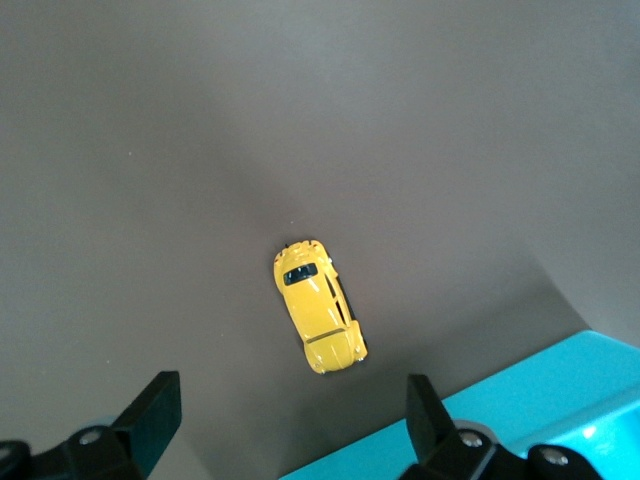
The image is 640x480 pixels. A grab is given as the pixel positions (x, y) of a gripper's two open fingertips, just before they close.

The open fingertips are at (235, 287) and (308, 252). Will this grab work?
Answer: No

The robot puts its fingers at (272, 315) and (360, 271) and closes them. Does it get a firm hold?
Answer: Yes

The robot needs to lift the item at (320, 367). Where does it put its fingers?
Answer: [[282, 316], [356, 290]]

